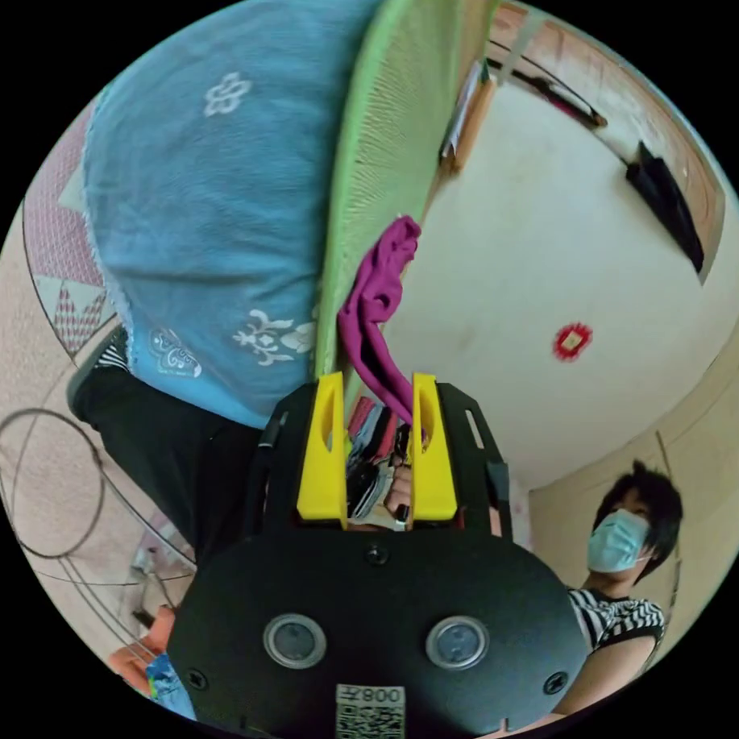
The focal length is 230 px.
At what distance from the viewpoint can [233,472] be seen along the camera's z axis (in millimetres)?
243

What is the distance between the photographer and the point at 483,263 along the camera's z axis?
0.944 m

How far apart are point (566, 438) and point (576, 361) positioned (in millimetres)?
949

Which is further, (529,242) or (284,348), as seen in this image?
(529,242)

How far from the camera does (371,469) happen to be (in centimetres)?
148.6

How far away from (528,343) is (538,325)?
0.134 meters

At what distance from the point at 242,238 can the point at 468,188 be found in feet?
3.389

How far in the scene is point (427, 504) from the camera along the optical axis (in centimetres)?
6.1

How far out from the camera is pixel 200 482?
224 millimetres

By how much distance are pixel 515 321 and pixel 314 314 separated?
1.268 metres

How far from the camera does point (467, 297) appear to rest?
1101 mm

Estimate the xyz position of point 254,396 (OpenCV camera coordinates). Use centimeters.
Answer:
(-13.8, 3.1, 25.0)

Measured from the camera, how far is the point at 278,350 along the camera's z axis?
0.678ft

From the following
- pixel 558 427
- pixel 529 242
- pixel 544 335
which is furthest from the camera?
pixel 558 427

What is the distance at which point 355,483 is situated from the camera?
1.403m

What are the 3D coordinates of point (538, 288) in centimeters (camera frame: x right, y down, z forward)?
(85.1, -42.3, 91.8)

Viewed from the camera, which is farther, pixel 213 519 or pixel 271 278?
pixel 213 519

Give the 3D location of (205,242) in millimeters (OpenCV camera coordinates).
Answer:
(-106, -84, 111)

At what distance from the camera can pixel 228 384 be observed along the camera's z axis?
9.63 inches

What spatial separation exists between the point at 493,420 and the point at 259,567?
6.558 feet

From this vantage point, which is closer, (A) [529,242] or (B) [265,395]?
(B) [265,395]

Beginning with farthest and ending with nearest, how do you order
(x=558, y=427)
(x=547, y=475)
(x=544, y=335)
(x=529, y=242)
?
(x=547, y=475) → (x=558, y=427) → (x=544, y=335) → (x=529, y=242)

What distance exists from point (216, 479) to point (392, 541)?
0.293 metres
